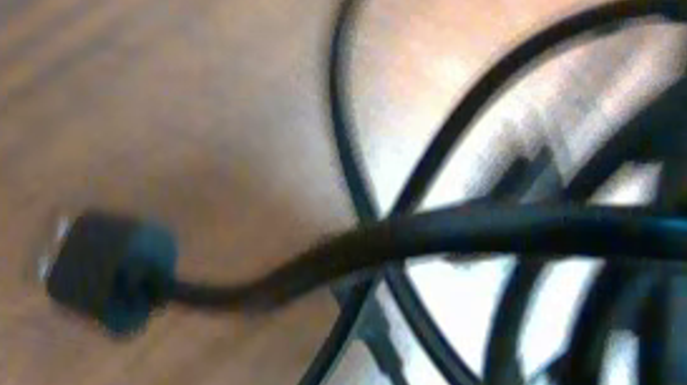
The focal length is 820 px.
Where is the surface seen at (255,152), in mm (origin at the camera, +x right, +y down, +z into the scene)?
(-26, -11, 233)

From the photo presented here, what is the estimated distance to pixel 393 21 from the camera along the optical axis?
27.7 centimetres

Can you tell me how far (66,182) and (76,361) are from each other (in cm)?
4.5

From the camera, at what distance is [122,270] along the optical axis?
0.657 ft

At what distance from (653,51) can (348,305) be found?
18.9 centimetres

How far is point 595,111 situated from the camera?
1.079 feet

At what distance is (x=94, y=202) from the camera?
0.20 meters

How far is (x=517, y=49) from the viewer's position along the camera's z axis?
310mm

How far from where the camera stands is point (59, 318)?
7.42 inches

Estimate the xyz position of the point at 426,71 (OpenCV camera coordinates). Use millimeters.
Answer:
(25, -39, 281)

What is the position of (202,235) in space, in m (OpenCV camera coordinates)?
(-0.038, 0.012, 0.217)

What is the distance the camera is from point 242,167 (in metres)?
0.23

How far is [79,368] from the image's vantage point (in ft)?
0.62

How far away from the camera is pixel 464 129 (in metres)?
0.28

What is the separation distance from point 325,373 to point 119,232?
72mm

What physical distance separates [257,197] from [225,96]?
0.098 feet

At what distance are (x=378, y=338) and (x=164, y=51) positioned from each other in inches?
4.06
